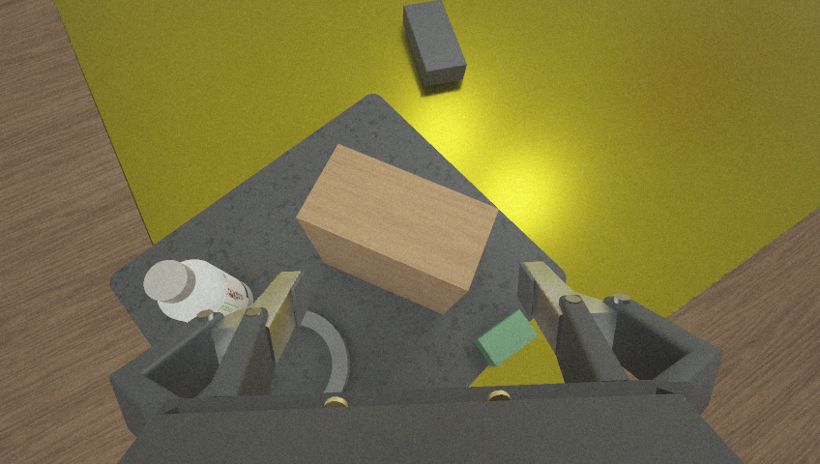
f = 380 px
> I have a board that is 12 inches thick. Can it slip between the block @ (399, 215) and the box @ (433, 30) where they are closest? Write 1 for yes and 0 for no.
0
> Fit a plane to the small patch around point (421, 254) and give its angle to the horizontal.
approx. 0°
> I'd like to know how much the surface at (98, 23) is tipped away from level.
approx. 0°
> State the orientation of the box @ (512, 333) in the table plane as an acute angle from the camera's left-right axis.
approx. 34°
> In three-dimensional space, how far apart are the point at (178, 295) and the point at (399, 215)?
approx. 7 inches
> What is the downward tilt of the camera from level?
approx. 71°
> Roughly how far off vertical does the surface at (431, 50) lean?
approx. 90°
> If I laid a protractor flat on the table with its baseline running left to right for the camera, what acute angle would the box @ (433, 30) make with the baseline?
approx. 75°
